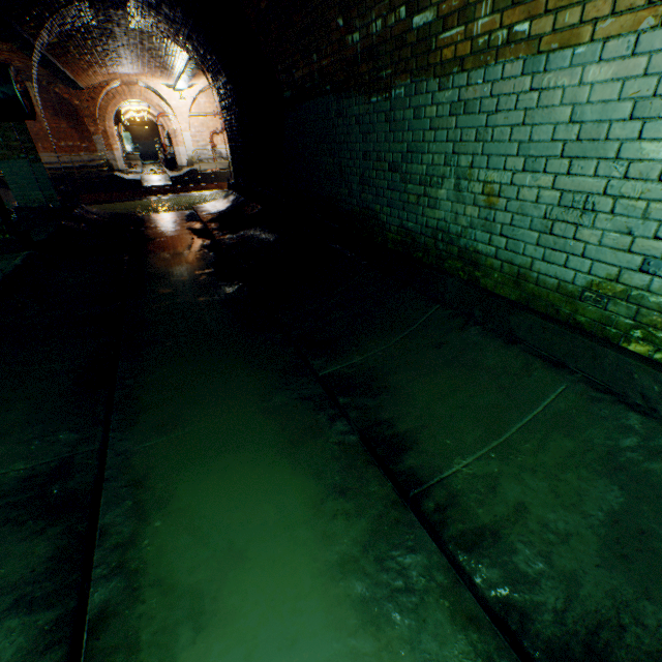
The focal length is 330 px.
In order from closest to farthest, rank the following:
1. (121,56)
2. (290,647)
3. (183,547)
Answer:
(290,647)
(183,547)
(121,56)

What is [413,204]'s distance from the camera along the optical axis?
3.41 metres

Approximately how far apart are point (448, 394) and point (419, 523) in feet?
3.09

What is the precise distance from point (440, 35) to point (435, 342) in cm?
244

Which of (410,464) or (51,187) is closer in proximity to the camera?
(410,464)

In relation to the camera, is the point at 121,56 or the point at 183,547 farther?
the point at 121,56

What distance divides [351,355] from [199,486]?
5.23 ft

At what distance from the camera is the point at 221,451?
234 centimetres

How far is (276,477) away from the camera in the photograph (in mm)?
2148

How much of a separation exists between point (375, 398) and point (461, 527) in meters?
1.03

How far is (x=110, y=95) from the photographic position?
19156mm

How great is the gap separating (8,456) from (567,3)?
4.32 m

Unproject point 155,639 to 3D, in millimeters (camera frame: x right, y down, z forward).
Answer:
(-777, 1368, 1467)

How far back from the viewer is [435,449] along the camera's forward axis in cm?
212

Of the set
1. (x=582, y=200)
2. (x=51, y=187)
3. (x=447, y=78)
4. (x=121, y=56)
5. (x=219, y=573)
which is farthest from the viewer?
(x=121, y=56)

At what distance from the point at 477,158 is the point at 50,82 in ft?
78.7

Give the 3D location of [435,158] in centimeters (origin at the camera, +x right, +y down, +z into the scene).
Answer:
(95, -155, 298)

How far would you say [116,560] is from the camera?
1754 mm

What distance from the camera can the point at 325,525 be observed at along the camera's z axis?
1.87 m

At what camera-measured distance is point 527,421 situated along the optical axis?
212 centimetres

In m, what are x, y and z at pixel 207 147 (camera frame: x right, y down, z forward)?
(-8.38, -12.45, 22.45)

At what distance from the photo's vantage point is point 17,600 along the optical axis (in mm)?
1495

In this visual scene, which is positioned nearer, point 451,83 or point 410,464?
point 410,464
